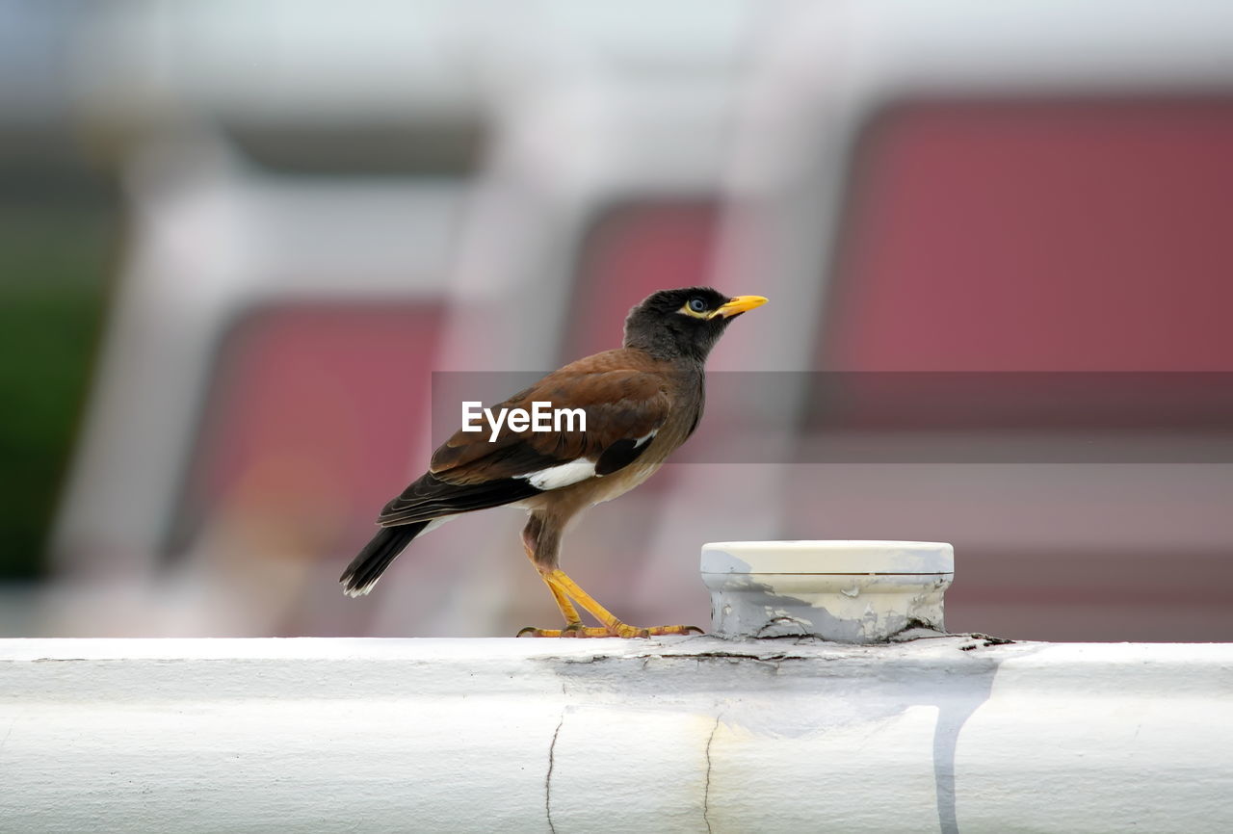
### Tell me the distance between the common myna bird at pixel [573, 454] and the round plastic fitting at pixel [825, 587].
22.7 cm

### Which is of larger size, the common myna bird at pixel [573, 454] or the white plastic cap at pixel [827, 557]?
the common myna bird

### Give the true size of the round plastic fitting at pixel [825, 587] along its longest axis.
9.5 cm

### how far away is the common myna bird at pixel [573, 454] from the camera in this shot
91.8 cm

### Can you tell how far the round plastic fitting at pixel [825, 587] is from the camera?
72.2 cm

